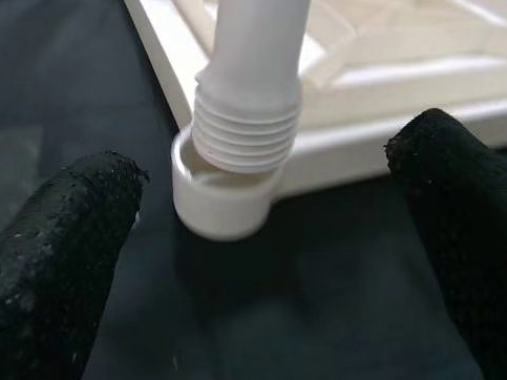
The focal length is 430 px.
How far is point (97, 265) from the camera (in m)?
0.073
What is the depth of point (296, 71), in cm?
15.6
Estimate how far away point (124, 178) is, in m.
0.092
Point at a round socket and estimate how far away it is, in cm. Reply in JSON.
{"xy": [215, 196], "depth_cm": 18.9}
